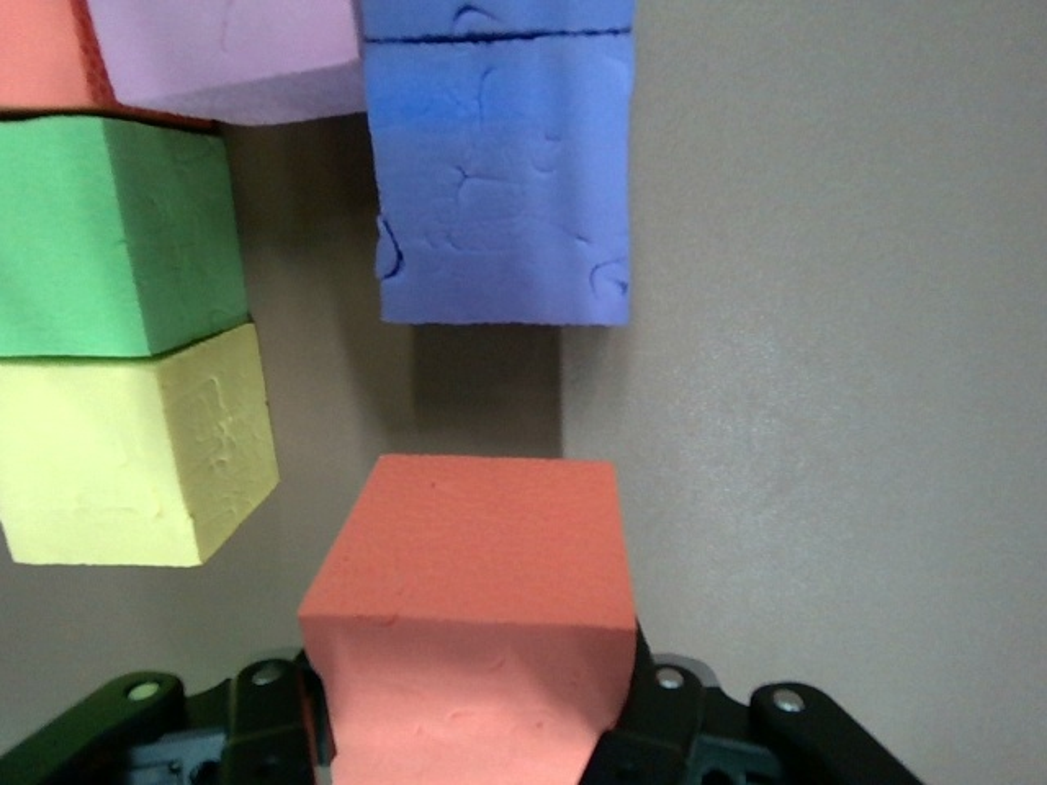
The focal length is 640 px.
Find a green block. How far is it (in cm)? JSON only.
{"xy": [118, 237], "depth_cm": 15.6}
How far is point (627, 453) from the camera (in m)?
0.22
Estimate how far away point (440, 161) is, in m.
0.14
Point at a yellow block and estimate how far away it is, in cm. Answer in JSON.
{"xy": [136, 462], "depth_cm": 17.6}
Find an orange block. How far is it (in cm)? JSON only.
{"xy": [467, 617], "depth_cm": 10.5}
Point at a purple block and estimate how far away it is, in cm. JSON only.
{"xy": [231, 61], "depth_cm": 14.0}
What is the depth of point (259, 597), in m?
0.26
